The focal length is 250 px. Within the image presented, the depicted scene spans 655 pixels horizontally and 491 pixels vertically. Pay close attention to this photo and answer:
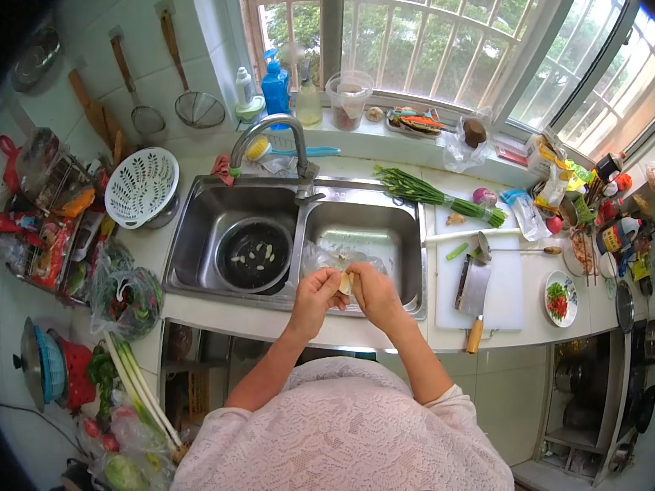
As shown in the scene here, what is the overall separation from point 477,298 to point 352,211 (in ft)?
1.578

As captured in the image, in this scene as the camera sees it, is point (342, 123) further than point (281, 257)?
No

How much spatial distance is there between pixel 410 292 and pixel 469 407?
453mm

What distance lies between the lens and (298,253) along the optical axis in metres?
0.709

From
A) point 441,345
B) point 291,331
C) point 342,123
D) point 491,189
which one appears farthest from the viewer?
point 491,189

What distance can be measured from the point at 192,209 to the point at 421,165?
80.6cm

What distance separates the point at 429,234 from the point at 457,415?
0.531m

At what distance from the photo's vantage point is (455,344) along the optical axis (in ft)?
1.889

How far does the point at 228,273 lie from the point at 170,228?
10.48 inches

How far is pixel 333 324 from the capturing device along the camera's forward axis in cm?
59.8

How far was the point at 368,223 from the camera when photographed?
33.17 inches

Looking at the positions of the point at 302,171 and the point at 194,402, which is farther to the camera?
the point at 194,402

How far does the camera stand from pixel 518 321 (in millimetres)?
587

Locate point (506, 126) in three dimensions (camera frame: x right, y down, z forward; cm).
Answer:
(63.4, -44.6, 66.6)

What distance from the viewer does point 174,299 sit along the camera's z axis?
62.5cm

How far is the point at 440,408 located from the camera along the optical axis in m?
0.306

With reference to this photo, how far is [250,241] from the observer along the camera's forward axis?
0.886 meters

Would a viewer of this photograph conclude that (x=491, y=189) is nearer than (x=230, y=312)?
No

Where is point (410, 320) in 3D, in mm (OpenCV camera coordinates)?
(134, 123, 382)

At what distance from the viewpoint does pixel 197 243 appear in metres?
0.839

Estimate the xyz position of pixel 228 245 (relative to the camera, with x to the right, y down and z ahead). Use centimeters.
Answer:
(-35.8, -0.2, 86.3)

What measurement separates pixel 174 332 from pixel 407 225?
0.917 m

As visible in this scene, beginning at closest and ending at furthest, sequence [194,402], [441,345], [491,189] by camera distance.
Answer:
1. [441,345]
2. [491,189]
3. [194,402]
